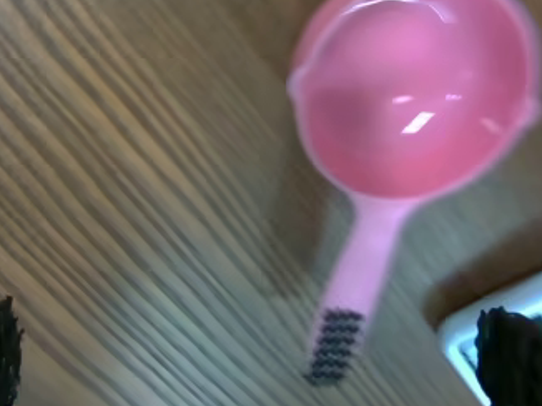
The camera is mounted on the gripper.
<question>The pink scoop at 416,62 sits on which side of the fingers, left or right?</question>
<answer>Right</answer>
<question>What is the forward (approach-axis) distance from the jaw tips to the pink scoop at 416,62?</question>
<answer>110 millimetres</answer>
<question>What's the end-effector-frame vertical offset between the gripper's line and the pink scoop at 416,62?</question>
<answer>Up: 16 millimetres</answer>
